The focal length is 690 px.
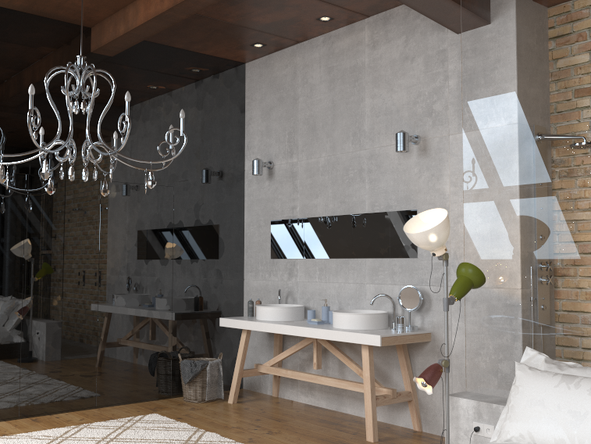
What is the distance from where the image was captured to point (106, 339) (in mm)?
6116

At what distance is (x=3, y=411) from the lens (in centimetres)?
552

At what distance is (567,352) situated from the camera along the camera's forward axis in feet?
12.4

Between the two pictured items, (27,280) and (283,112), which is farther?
(283,112)

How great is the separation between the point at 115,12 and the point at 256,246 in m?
2.59

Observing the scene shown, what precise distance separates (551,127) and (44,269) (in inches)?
162

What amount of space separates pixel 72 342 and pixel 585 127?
172 inches

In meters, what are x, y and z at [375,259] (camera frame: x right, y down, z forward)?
(0.66, 0.31, 5.72)

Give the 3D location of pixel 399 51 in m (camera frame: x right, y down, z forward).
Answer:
(0.84, -1.38, 5.62)

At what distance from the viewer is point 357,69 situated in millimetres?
5980

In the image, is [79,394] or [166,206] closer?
[79,394]

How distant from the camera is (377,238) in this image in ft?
18.7

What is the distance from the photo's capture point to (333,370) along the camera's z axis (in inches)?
238

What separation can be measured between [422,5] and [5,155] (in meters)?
2.97

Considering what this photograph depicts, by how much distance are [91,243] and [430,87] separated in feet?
10.4

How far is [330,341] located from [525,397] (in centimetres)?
291

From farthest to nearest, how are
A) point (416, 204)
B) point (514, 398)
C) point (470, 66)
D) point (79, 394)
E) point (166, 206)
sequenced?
1. point (166, 206)
2. point (79, 394)
3. point (416, 204)
4. point (470, 66)
5. point (514, 398)

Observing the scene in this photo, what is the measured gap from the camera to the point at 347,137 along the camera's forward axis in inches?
238

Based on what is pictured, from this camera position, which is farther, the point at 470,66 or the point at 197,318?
the point at 197,318

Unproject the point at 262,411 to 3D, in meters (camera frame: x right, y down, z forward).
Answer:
(-0.28, 1.63, 5.96)

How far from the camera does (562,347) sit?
12.4 ft

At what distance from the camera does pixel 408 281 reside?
17.9ft

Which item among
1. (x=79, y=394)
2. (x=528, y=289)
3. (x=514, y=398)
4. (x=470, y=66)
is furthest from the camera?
(x=79, y=394)
